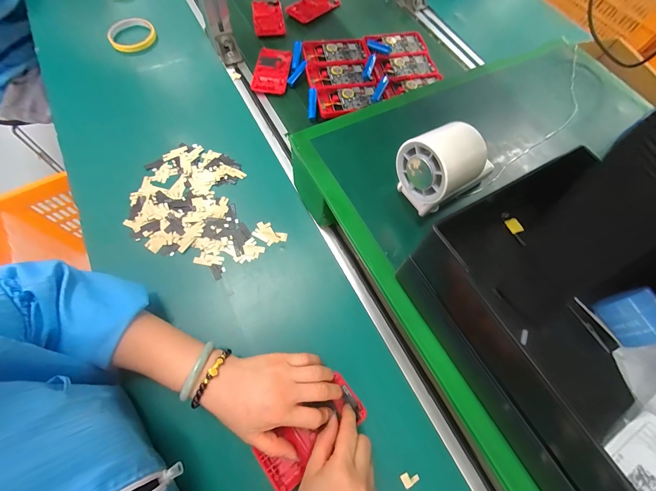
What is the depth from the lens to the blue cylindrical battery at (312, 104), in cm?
52.2
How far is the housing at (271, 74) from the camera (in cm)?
55.9
